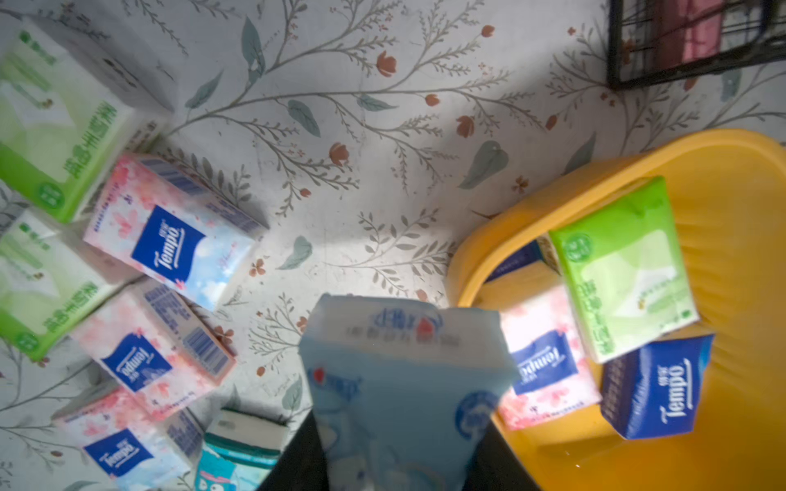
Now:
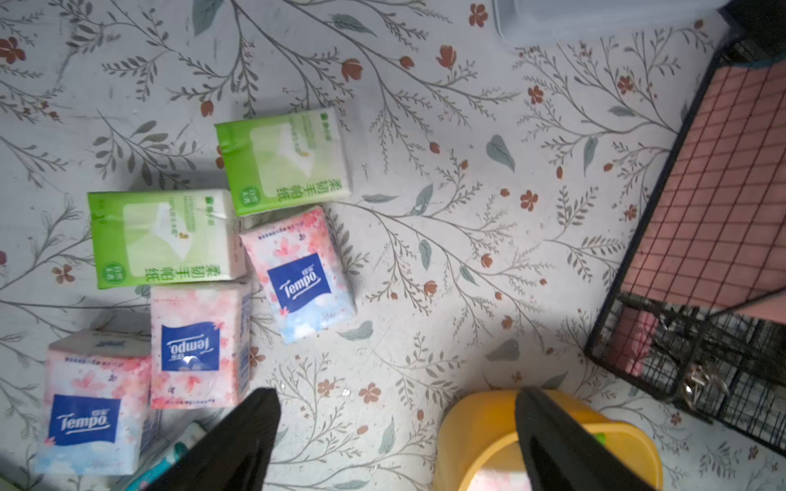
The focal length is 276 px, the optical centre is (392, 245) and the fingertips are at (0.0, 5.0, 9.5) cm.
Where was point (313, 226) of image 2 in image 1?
[129, 179]
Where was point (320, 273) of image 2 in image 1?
[177, 223]
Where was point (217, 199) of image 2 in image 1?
[31, 221]
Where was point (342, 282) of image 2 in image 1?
[212, 217]
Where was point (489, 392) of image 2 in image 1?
[484, 225]
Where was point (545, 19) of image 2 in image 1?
out of view
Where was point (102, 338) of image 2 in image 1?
[92, 390]
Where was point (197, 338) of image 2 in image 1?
[134, 353]
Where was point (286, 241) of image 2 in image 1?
[119, 215]
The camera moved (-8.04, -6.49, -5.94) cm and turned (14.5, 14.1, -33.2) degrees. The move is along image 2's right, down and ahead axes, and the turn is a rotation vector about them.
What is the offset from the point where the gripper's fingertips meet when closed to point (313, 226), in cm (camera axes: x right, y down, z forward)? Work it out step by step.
In image 1: (129, 179)
Lens distortion: small
With the camera's turn undone = (129, 179) rotated by (-14.5, -14.1, 33.2) degrees = (89, 64)
Shift in x = 89 − 313 = -224 px
Pixels from centre = 89 − 392 = -303 px
Depth = (focal length × move right − pixels from centre × move ahead) ÷ shift = (276 × (-8.04) − (-303) × (-5.94)) ÷ (-224) = (-2219.04 − 1799.82) ÷ (-224) = -4018.86 ÷ (-224) = 17.9 cm
Right of the camera = (x − centre x) × depth ÷ focal length = (313 − 392) × 17.9 ÷ 276 = -5.1 cm
Down from the camera = (y − centre y) × depth ÷ focal length = (226 − 245) × 17.9 ÷ 276 = -1.2 cm
Offset = (right, down, depth) − fingertips = (-5.1, -1.2, 17.9) − (0.0, 5.0, 9.5) = (-5.1, -6.2, 8.4) cm
If I closed now, would that point be between the fingertips? no
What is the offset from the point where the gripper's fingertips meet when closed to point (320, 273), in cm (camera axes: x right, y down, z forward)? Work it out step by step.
In image 1: (177, 223)
Lens distortion: small
With the camera's turn undone = (177, 223) rotated by (-14.5, -14.1, 33.2) degrees = (101, 134)
Shift in x = 101 − 320 = -219 px
Pixels from centre = 101 − 392 = -291 px
Depth = (focal length × move right − pixels from centre × move ahead) ÷ shift = (276 × (-8.04) − (-291) × (-5.94)) ÷ (-219) = (-2219.04 − 1728.54) ÷ (-219) = -3947.58 ÷ (-219) = 18.0 cm
Right of the camera = (x − centre x) × depth ÷ focal length = (320 − 392) × 18.0 ÷ 276 = -4.7 cm
Down from the camera = (y − centre y) × depth ÷ focal length = (273 − 245) × 18.0 ÷ 276 = 1.8 cm
Offset = (right, down, depth) − fingertips = (-4.7, 1.8, 18.0) − (0.0, 5.0, 9.5) = (-4.7, -3.2, 8.5) cm
If I closed now, would that point be between the fingertips? no
